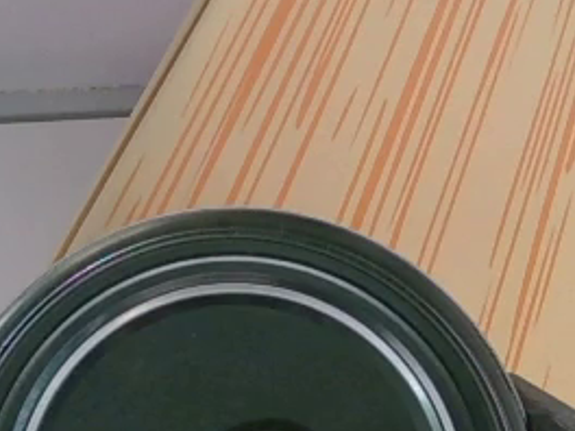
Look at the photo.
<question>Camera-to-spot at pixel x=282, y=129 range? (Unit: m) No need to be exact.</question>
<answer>about 0.28 metres</answer>
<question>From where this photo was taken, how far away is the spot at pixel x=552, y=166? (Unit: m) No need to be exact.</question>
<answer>about 0.28 metres</answer>
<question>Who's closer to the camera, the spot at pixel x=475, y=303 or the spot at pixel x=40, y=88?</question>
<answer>the spot at pixel x=475, y=303</answer>
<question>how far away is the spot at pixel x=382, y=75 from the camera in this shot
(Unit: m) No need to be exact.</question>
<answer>about 0.29 metres</answer>
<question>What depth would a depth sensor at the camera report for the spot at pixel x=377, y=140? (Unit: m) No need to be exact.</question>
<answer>about 0.28 metres</answer>
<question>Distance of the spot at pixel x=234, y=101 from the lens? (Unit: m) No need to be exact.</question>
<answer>about 0.28 metres</answer>
